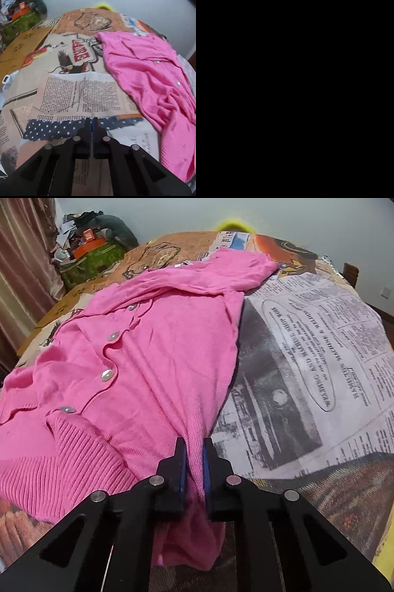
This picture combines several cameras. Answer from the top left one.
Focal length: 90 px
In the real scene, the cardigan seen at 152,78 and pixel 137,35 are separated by 10.9 in, point to point.
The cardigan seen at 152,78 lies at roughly 7.0 in from the camera.
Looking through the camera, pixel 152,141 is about 4.2 in away.
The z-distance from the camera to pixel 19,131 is 4.9 in.
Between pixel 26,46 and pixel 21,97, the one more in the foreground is pixel 21,97.
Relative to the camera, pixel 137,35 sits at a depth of 12.4 in.
